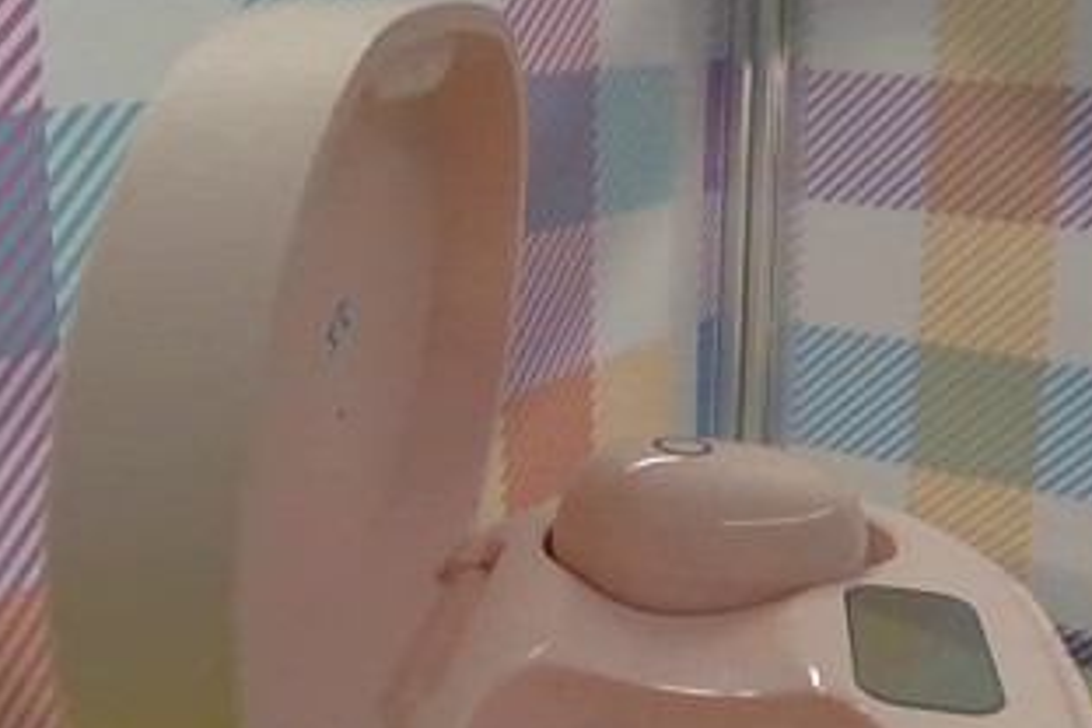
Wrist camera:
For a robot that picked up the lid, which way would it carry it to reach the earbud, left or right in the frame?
right
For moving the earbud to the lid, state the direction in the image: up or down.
up
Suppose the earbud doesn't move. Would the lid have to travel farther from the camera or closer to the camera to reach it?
farther
